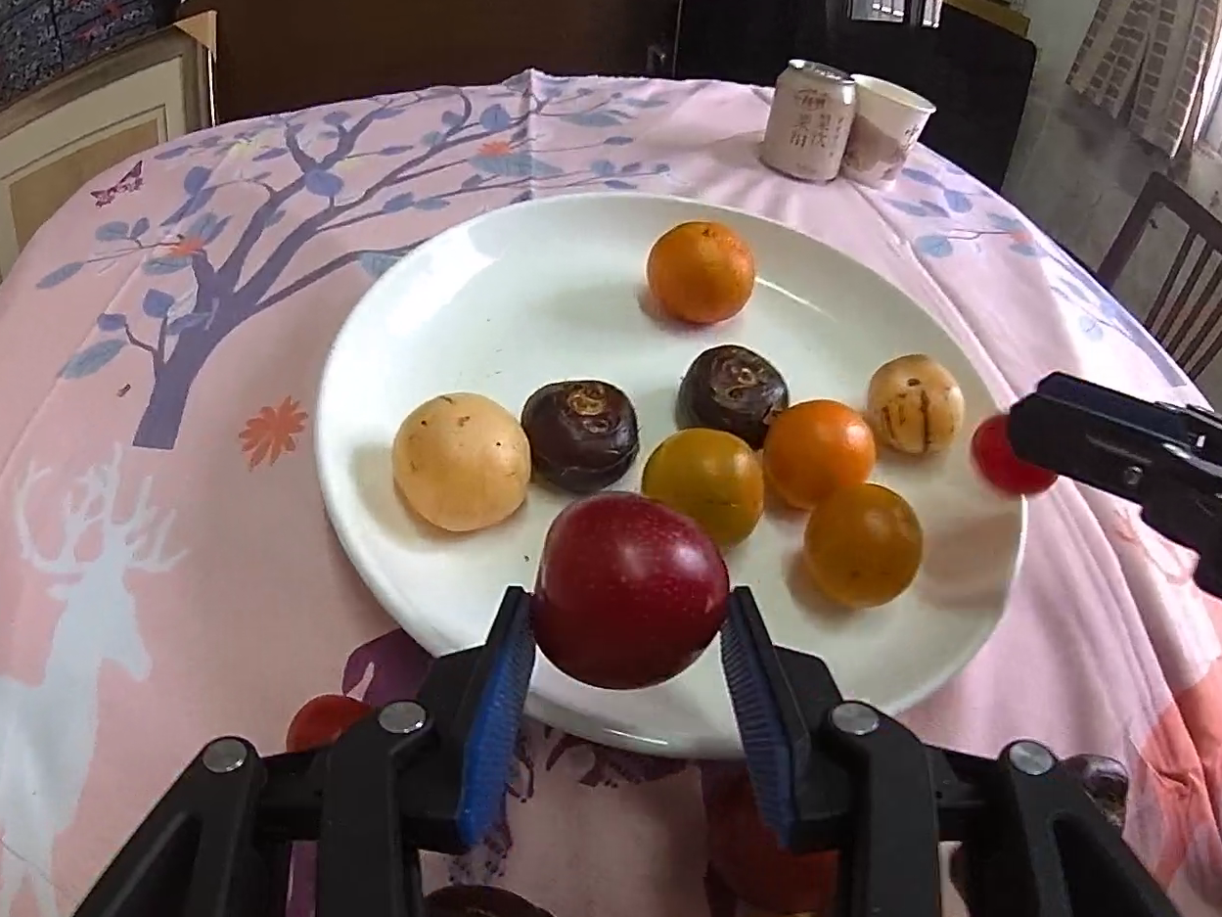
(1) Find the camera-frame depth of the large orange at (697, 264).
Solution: 24.0 cm
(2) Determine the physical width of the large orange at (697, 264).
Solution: 4.6 cm
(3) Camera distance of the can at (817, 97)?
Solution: 37.2 cm
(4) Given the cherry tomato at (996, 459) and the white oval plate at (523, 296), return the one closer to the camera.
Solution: the cherry tomato
